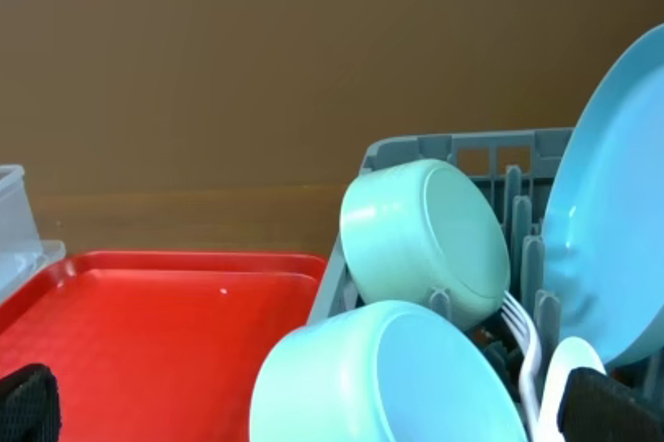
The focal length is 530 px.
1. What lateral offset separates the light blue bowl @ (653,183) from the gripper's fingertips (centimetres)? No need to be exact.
right 19
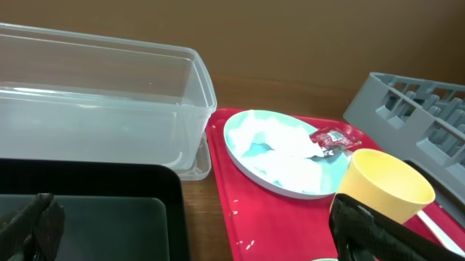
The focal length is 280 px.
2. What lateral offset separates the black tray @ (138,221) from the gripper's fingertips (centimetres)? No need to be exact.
left 6
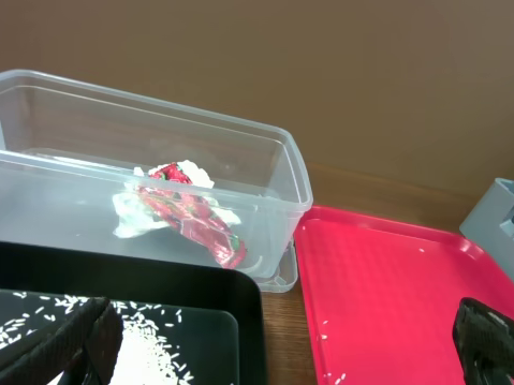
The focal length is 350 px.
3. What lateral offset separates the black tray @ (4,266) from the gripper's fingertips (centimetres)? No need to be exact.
left 21
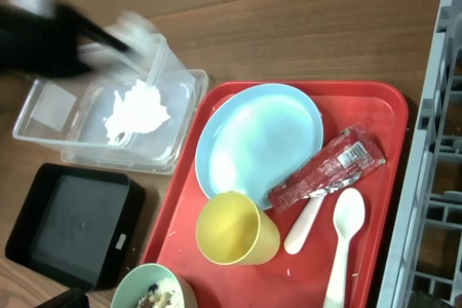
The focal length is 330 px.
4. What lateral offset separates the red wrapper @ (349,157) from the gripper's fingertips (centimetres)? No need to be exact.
right 11
